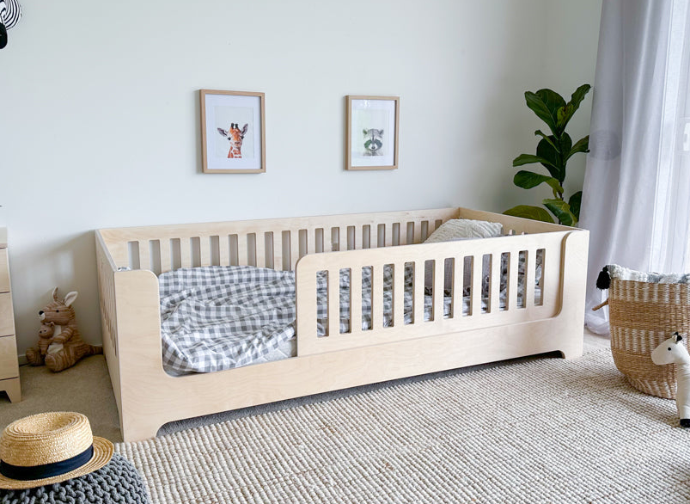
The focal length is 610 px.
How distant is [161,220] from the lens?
110 inches

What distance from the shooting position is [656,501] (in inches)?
65.4

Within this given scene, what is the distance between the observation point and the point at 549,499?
1.67 meters

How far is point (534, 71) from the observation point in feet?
12.0

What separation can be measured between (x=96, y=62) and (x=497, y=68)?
85.7 inches

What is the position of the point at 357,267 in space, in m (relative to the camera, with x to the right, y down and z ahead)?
(0.05, 0.06, 2.25)

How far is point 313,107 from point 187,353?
4.95 ft

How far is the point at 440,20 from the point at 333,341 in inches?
78.7

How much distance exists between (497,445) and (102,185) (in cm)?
194

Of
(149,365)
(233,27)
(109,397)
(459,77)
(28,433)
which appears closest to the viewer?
(28,433)

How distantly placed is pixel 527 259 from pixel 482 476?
3.70ft

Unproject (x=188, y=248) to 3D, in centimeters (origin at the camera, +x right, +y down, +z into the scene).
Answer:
(-73, -2, 282)

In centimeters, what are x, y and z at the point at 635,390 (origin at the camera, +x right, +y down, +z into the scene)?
(115, 54, 242)

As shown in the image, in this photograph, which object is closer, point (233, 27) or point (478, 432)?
point (478, 432)

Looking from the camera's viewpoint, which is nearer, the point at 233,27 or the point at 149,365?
the point at 149,365

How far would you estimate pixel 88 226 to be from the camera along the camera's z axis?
2670mm

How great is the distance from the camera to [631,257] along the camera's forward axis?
118 inches

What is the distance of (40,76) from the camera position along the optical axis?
2.50 meters

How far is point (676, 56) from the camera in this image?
2796 millimetres

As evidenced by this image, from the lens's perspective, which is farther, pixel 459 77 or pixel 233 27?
pixel 459 77

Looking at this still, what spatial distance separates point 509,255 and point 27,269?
2.07 metres

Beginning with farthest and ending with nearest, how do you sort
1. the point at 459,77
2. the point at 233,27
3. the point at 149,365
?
the point at 459,77
the point at 233,27
the point at 149,365

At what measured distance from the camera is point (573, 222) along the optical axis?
3.29m
